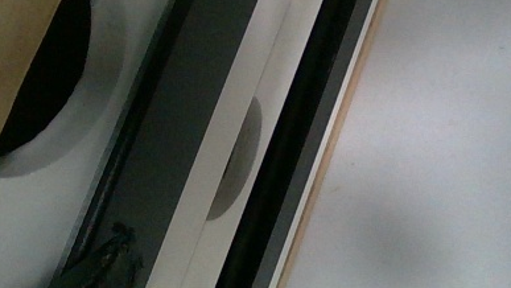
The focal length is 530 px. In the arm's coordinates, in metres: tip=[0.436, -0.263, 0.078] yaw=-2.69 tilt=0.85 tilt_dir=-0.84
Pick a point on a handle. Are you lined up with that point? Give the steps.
Handle: at (297, 135)
Where the gripper would land if lowered vertically: (407, 263)
Error right in the image ~ -0.012 m
Error up in the image ~ 0.025 m
Image right, in the arm's axes = (cos(yaw), sin(yaw)) = (cos(-2.69), sin(-2.69)) = (-0.900, -0.436)
Image up, in the arm's axes = (-sin(yaw), cos(yaw)) = (0.436, -0.900)
Move = error right * image right + error up * image up = -0.012 * (-0.900, -0.436) + 0.025 * (0.436, -0.900) = (0.022, -0.017) m
New position = tip + move = (0.436, -0.263) + (0.022, -0.017) = (0.458, -0.280) m
Distance to move = sqrt(0.022**2 + (-0.017)**2) = 0.028 m
Lined up (within 0.02 m)? 0.028 >= 0.02, so no
